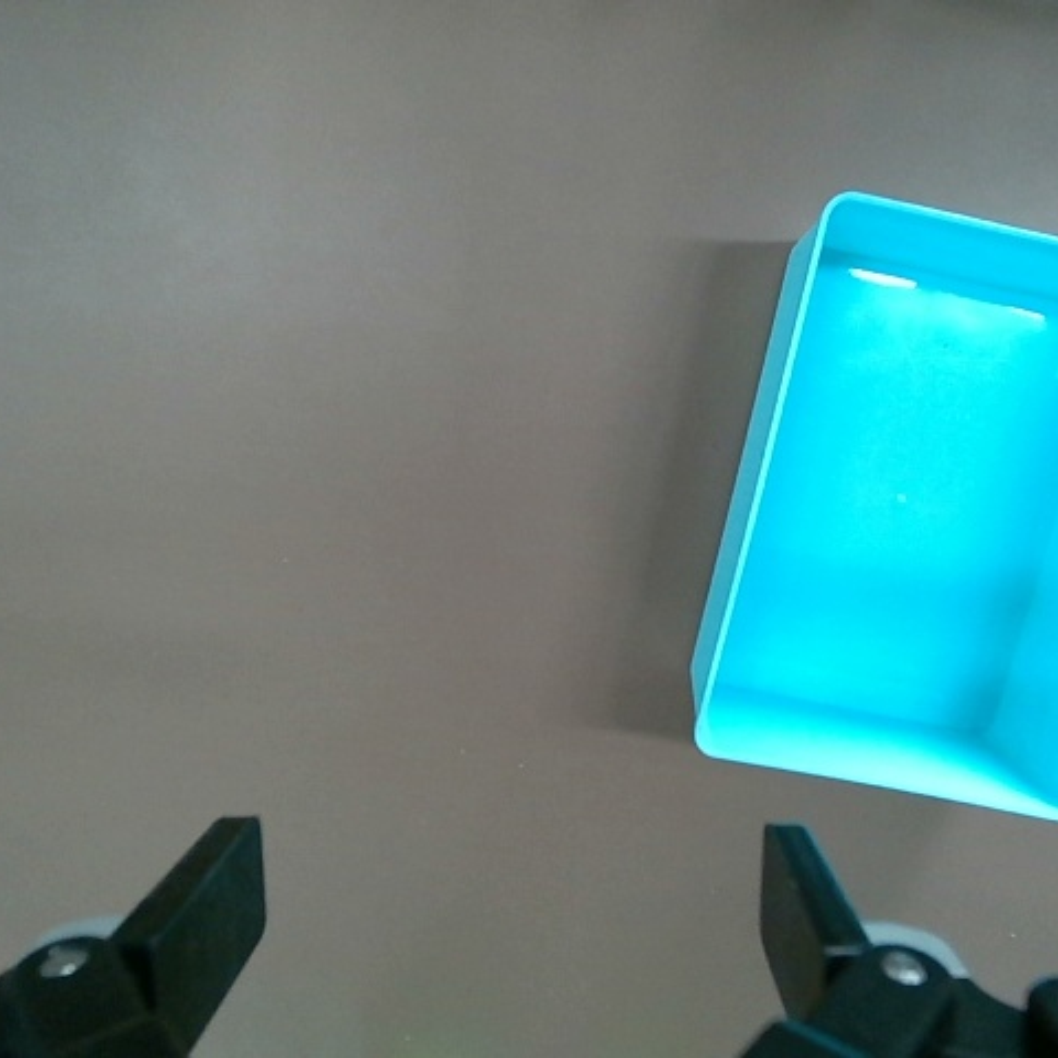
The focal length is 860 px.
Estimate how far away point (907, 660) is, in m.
0.593
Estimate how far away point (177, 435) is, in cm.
56.0
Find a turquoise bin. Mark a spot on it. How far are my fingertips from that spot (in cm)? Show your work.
Where the fingertips would meet: at (519, 843), depth ≈ 16.4 cm
Turquoise bin: at (990, 406), depth ≈ 56.1 cm
Forward = object depth - fingertip depth = 56.1 - 16.4 = 39.7 cm
Right of the fingertips ≈ 28.5 cm
Down from the fingertips ≈ -14.3 cm
Straight-line distance = √(forward² + right² + down²) = √(39.7² + 28.5² + (-14.3)²) = 50.9 cm
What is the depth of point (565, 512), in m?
0.572
